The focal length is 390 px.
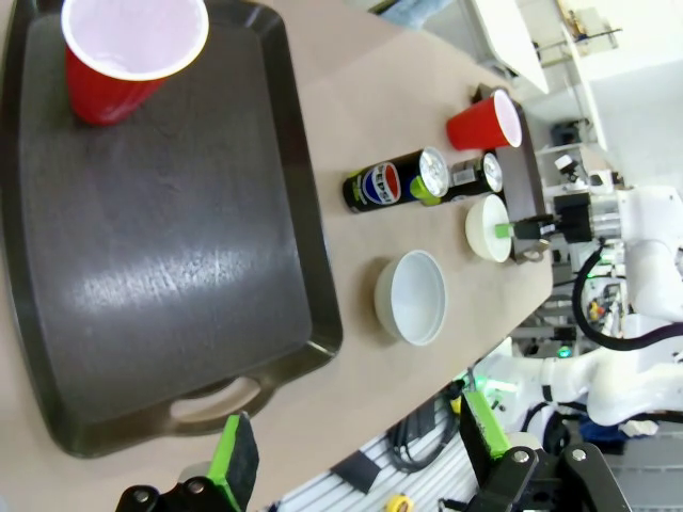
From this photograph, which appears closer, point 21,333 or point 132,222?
point 21,333

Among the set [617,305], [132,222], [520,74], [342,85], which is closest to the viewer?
[132,222]

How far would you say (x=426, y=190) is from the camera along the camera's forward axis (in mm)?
369

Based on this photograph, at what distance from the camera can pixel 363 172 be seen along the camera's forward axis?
424 millimetres

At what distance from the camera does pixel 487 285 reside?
2.293 feet

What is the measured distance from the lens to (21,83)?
0.697 ft

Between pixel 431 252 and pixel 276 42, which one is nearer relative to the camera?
pixel 276 42

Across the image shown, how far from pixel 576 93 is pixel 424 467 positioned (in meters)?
4.468

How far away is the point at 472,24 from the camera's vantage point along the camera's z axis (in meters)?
0.884

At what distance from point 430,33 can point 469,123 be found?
221 millimetres

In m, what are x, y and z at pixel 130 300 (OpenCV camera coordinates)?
(-0.164, 0.029, 0.283)

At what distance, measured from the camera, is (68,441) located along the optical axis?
22.4 centimetres

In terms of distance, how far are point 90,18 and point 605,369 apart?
108.1 centimetres

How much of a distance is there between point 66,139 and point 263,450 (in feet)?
1.115

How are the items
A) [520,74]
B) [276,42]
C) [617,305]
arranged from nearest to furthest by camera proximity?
[276,42] → [520,74] → [617,305]

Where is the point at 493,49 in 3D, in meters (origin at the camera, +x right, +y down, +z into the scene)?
(0.436, -0.584, 0.878)

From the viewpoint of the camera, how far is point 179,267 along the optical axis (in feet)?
1.040

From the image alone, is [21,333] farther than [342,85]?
No

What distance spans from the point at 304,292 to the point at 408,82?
0.383m

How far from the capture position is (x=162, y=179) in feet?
1.016

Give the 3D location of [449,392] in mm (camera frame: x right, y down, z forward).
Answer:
(270, 296, 838)

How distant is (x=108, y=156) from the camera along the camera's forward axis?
273 mm

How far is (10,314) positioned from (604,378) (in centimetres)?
104.8
